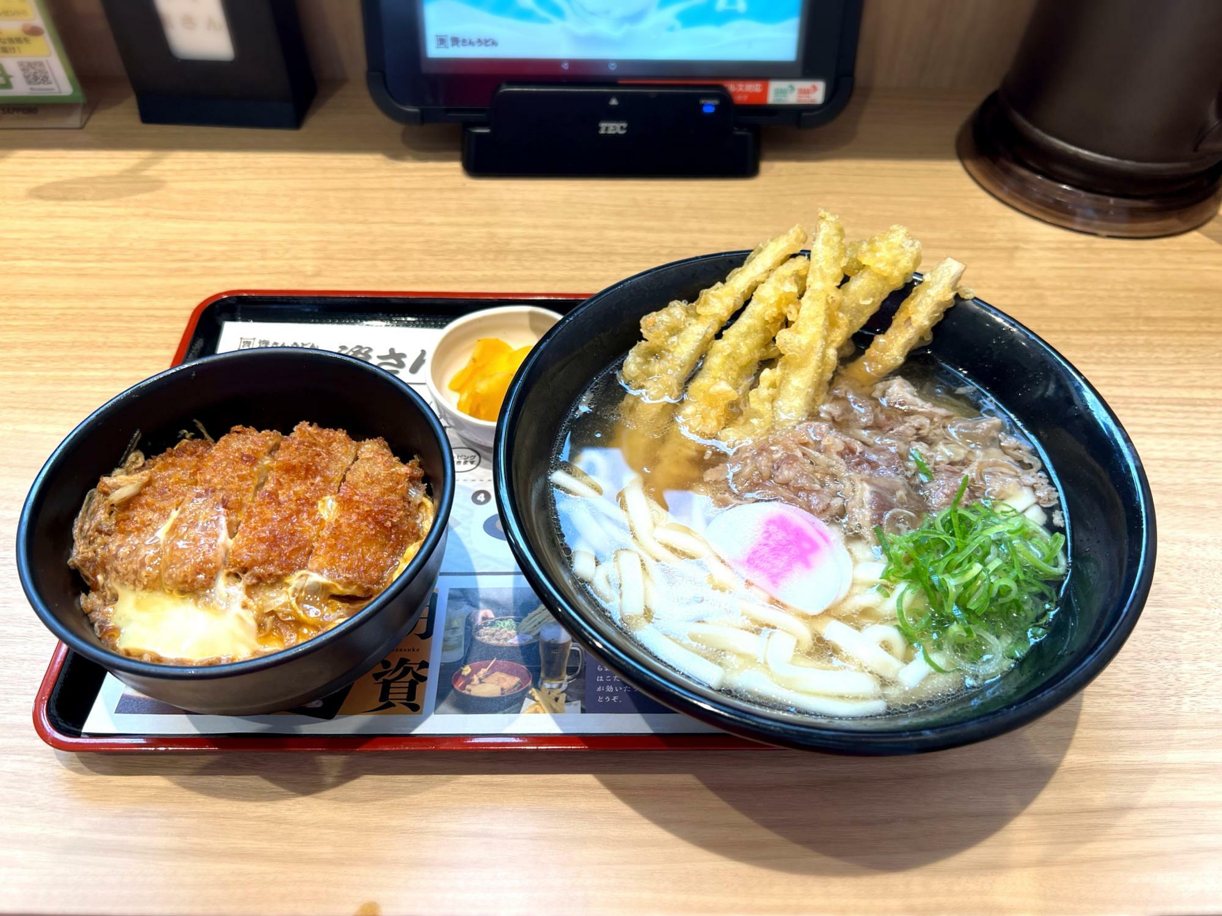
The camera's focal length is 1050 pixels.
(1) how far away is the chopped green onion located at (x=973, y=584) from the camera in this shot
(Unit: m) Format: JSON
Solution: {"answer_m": 0.38}
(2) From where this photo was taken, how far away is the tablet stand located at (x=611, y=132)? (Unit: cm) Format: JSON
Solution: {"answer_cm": 61}
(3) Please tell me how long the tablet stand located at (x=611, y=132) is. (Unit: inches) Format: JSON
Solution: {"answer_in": 7}
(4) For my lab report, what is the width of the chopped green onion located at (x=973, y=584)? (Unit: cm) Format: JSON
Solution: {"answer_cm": 7}
